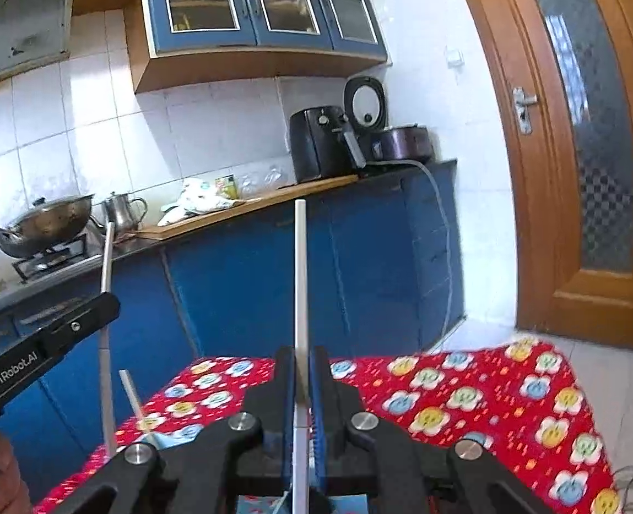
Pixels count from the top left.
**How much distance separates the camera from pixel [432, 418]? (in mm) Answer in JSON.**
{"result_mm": 311}

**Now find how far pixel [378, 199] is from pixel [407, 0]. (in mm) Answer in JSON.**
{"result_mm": 1032}

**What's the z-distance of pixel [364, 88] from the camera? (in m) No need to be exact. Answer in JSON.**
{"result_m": 1.43}

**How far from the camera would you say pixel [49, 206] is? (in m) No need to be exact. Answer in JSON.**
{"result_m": 0.63}

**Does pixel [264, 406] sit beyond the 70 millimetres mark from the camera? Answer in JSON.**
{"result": true}

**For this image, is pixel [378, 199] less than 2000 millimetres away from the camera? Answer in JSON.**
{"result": true}

